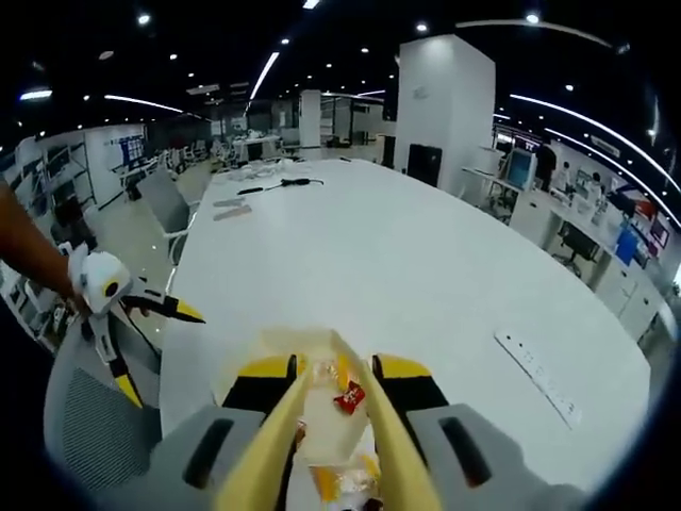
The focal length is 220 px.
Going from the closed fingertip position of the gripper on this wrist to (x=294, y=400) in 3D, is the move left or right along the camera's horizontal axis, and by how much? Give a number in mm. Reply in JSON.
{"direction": "left", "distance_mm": 26}

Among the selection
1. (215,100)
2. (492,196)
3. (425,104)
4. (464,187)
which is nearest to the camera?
(425,104)

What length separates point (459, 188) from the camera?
8.437 ft

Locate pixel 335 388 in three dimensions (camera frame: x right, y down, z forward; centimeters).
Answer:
(-0.1, 17.6, 27.0)

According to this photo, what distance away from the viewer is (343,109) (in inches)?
215.40

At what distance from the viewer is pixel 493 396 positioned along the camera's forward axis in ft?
0.775

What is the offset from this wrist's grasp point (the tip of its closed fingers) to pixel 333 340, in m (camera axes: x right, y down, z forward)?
(-0.016, 0.066, 0.192)

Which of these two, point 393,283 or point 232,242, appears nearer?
point 393,283

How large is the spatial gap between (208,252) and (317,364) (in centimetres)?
44.4

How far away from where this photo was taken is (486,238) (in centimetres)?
65.5

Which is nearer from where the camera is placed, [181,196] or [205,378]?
[205,378]

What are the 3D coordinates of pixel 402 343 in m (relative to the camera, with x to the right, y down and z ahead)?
(0.108, 0.139, 0.340)

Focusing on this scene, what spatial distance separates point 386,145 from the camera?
329.7cm

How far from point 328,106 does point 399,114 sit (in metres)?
3.712

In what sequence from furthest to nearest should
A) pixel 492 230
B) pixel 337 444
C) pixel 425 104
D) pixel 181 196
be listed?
pixel 425 104, pixel 181 196, pixel 492 230, pixel 337 444

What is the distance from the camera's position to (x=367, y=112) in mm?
5422

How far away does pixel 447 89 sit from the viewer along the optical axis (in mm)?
1875

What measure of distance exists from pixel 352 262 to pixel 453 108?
8.734ft

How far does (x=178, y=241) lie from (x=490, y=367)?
1.486 metres

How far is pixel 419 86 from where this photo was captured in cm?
219.5

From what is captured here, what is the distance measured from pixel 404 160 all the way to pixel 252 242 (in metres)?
2.945

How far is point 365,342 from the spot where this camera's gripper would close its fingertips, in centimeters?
23.2

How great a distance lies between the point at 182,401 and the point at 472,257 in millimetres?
734

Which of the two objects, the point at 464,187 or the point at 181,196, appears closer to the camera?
the point at 181,196

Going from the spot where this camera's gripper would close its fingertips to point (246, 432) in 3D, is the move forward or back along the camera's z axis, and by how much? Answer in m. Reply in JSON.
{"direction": "back", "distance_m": 0.081}

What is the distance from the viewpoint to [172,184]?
4.173ft

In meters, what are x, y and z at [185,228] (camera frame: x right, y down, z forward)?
(-1.000, -0.202, 1.239)
